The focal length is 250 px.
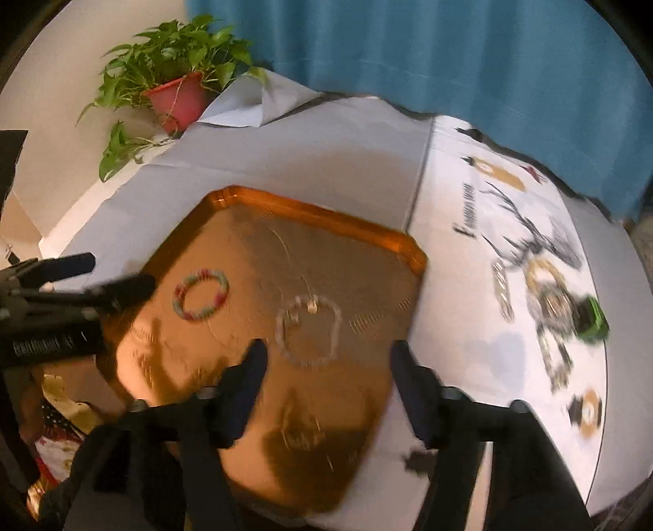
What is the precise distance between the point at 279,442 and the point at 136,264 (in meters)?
0.24

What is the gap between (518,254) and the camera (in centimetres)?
23.7

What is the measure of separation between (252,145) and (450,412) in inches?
17.30

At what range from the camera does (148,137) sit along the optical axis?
470 millimetres

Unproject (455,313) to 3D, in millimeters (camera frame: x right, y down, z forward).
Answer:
(111, 32, 197)

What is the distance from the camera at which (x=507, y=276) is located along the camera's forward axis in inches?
8.60

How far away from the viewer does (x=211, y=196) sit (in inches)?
10.50

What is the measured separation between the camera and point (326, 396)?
16.1 cm

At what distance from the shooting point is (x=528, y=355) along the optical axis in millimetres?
168

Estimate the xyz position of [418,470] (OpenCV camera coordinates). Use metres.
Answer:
(0.063, 0.134, 0.126)

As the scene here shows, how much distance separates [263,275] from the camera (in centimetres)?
21.9

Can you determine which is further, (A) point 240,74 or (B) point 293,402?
(A) point 240,74

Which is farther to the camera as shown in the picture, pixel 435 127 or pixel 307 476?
pixel 435 127

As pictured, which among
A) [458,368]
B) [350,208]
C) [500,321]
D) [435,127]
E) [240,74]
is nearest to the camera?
[458,368]

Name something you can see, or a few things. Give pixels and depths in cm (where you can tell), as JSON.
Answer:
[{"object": "printed sheet", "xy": [510, 253], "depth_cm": 23.7}, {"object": "pearl bracelet", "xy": [308, 331]}]

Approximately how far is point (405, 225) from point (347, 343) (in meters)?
0.15

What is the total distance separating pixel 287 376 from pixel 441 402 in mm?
121

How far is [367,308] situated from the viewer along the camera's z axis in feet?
0.66
